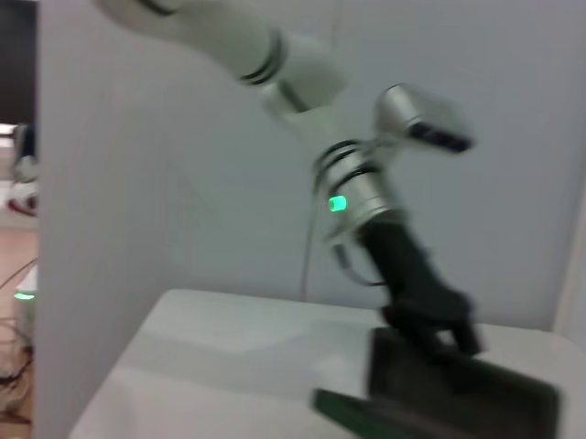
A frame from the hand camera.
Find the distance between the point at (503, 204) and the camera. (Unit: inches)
Somewhere near 30.9 inches.
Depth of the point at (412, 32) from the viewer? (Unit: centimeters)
Roughly 72.6 centimeters from the viewpoint.
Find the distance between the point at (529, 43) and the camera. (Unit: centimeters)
That's 73.5 centimeters.
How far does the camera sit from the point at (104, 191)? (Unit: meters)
I'd estimate 0.781 meters.
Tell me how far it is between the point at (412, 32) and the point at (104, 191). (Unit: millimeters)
Just about 470 millimeters.
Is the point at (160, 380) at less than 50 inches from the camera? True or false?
true
